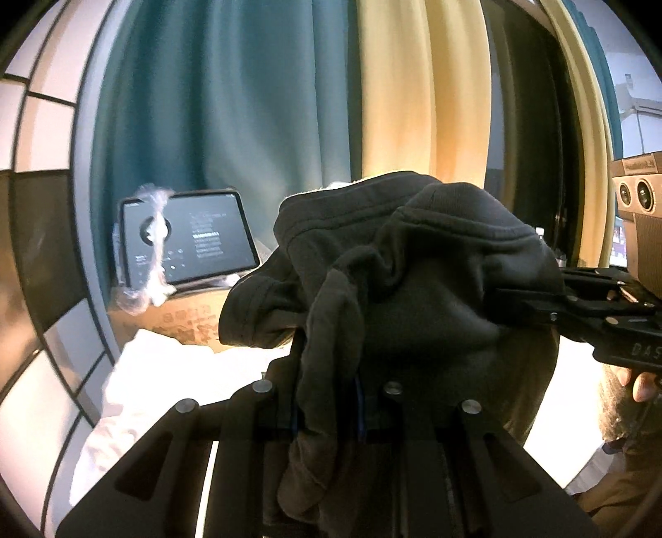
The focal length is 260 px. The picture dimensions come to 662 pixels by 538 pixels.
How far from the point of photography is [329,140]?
45.2 centimetres

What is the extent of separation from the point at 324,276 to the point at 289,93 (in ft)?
1.46

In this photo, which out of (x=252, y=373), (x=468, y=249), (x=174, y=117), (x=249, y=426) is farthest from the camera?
(x=174, y=117)

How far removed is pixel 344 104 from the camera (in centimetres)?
43.1

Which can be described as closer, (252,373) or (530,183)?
(252,373)

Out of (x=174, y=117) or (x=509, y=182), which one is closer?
(x=174, y=117)

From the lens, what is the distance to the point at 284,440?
0.06m

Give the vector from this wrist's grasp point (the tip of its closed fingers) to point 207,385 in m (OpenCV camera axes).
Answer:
(-0.172, 0.127, 0.171)

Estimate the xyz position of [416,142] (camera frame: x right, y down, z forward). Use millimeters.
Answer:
(192, -281, 472)

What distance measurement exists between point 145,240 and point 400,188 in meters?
0.39

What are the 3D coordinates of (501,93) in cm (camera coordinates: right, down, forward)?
(85.8, -88.2, 78.6)

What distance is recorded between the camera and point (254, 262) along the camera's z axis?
439 millimetres

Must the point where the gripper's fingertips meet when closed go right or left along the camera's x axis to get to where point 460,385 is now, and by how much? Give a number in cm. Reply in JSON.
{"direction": "right", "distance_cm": 5.8}

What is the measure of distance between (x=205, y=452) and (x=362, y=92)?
0.60 m

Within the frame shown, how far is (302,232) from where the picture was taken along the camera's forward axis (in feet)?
0.37

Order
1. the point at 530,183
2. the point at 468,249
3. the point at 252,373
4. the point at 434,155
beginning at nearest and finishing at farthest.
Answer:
the point at 468,249, the point at 252,373, the point at 434,155, the point at 530,183

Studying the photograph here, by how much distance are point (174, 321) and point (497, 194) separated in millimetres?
1306

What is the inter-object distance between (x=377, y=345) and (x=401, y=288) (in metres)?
0.03

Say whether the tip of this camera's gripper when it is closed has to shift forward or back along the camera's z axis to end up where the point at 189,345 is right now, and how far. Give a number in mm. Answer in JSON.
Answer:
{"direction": "forward", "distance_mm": 208}

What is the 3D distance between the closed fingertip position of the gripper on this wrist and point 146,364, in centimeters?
30.0

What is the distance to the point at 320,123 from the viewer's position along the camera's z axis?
42.8 cm

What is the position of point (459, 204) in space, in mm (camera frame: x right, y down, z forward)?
(60, -31, 101)

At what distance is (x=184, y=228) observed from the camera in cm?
37.9

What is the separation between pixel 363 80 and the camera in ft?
1.40

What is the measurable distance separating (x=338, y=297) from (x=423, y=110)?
1.749ft

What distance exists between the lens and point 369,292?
100 millimetres

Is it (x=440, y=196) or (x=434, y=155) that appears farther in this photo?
(x=434, y=155)
